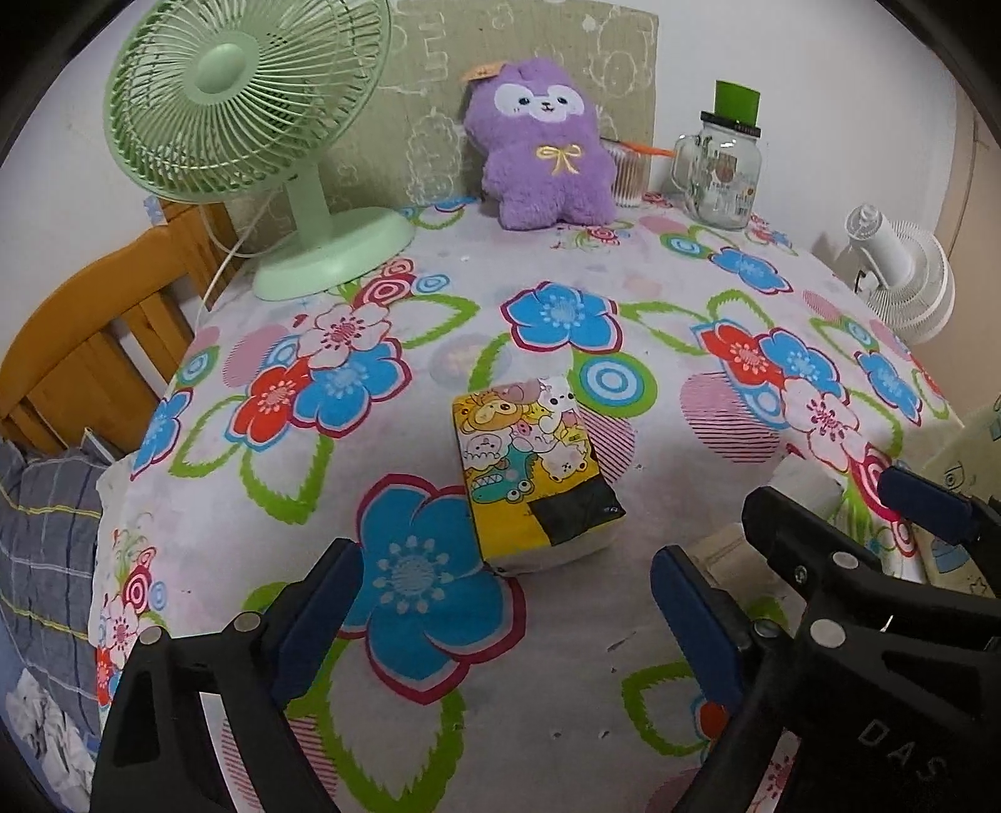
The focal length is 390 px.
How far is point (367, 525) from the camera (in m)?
0.153
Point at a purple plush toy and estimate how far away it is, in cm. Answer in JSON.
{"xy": [550, 171], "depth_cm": 28.7}
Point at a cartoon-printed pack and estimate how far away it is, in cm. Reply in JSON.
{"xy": [537, 489], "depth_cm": 13.3}
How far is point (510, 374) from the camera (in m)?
0.204
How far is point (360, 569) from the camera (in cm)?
10.8
